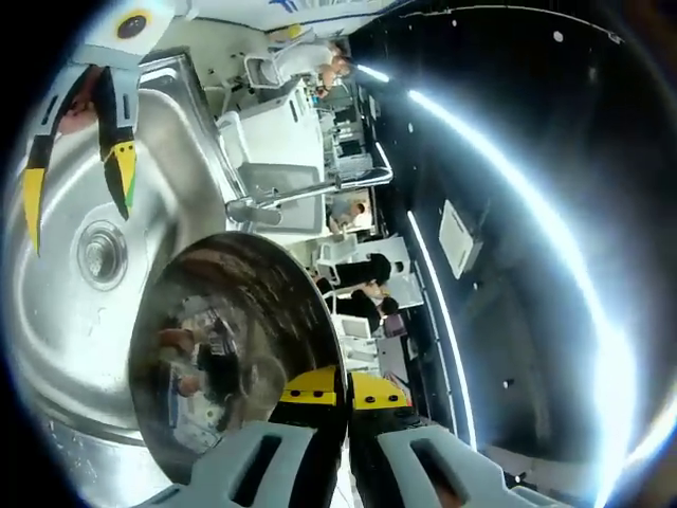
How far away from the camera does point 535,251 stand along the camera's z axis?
176.0 cm

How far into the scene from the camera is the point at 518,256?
2.044 meters

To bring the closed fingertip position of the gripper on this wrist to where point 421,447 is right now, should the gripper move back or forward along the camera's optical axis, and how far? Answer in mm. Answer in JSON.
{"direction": "back", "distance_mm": 82}

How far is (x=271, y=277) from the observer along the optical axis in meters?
0.145

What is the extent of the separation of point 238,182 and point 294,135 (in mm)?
1105

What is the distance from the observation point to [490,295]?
2700 millimetres

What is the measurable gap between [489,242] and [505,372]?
1.866 metres

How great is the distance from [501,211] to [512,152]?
743mm

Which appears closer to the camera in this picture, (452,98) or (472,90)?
(472,90)

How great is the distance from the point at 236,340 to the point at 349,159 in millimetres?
5960

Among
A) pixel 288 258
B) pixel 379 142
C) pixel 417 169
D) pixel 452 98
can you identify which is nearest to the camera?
pixel 288 258

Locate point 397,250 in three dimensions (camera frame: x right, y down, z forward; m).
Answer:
(1.087, -0.241, 5.083)

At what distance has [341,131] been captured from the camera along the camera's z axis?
533.1 centimetres

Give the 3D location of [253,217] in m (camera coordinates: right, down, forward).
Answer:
(-0.176, -0.079, 0.376)

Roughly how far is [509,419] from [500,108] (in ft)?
13.420

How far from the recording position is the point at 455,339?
374.5cm

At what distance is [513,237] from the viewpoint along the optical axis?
209.2 centimetres

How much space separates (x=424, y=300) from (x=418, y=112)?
388.8 cm

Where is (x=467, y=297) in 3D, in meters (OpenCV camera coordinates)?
(1.923, 0.611, 3.297)

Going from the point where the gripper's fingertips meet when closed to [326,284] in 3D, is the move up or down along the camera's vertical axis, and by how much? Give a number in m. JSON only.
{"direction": "down", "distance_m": 0.232}

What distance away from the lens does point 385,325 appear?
3.576m

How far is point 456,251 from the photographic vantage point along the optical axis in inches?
129.57

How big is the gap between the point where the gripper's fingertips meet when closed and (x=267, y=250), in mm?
90

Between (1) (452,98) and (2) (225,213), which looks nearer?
(2) (225,213)

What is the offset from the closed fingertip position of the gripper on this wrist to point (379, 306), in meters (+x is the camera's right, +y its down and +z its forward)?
(0.340, 0.492, 2.509)

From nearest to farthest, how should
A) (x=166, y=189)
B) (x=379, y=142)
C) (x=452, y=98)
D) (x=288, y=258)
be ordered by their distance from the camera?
(x=288, y=258) → (x=166, y=189) → (x=452, y=98) → (x=379, y=142)

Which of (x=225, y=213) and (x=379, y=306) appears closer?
(x=225, y=213)
